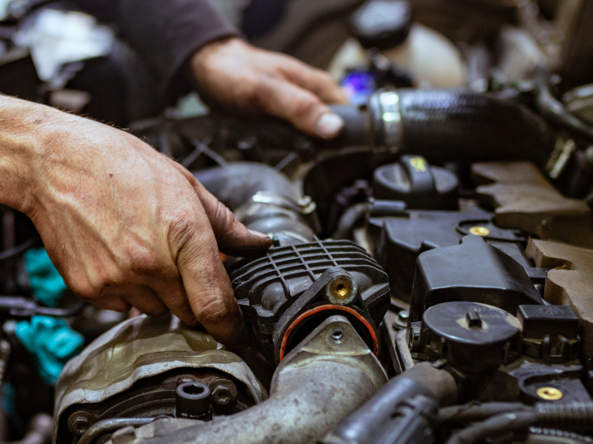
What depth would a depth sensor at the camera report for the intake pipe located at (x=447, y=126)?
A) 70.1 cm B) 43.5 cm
A
